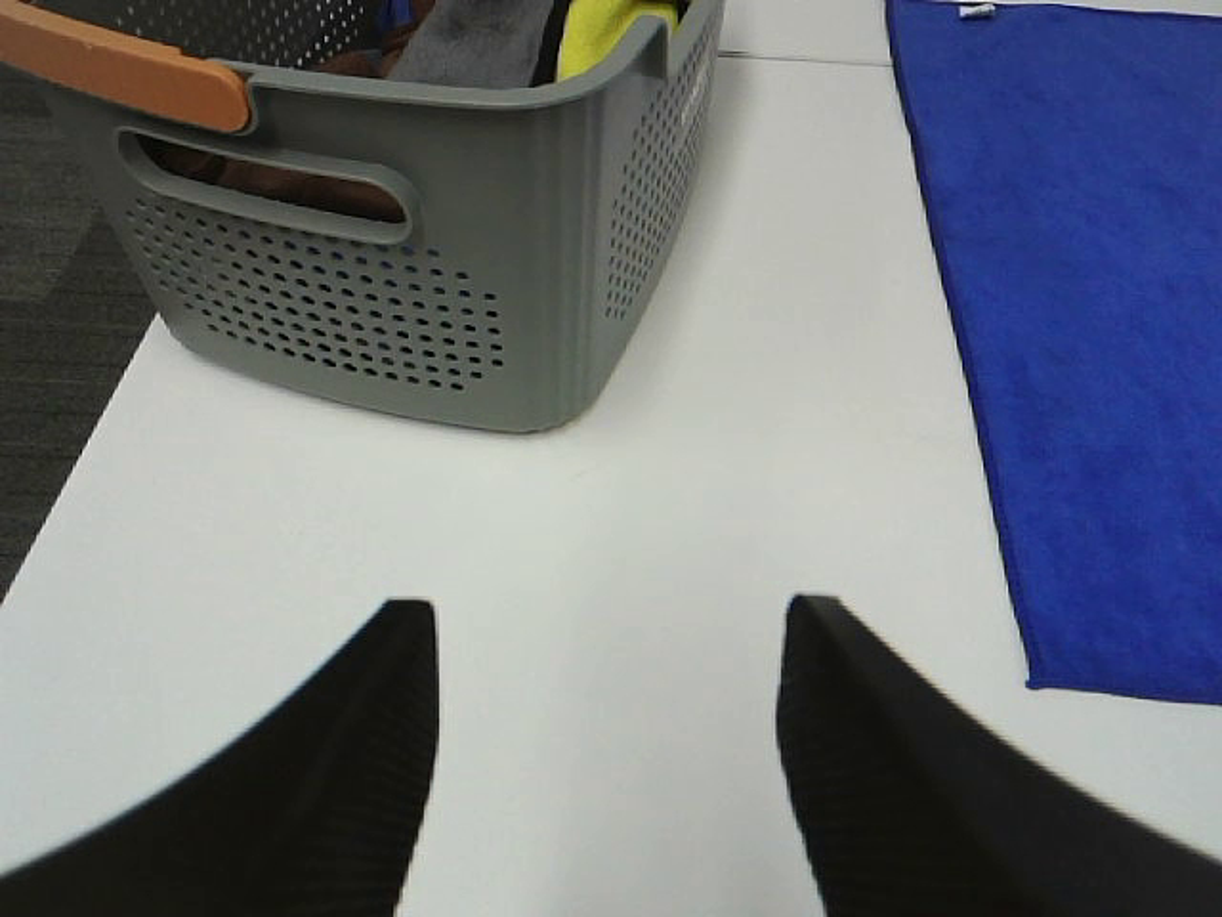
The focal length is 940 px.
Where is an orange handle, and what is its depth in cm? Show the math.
Pixel: (142, 75)
Endpoints: (113, 99), (131, 37)
Apparent size = sqrt((131 - 113)**2 + (99 - 37)**2) = 65 px
Real size ~ 2.4 cm
Distance = focal length * real size / apparent size = 940 * 2.4 / 65 = 34.7 cm
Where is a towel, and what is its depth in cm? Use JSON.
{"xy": [1066, 125], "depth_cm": 60.8}
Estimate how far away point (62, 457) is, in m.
1.429
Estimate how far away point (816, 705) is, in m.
0.105
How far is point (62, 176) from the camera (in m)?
1.861
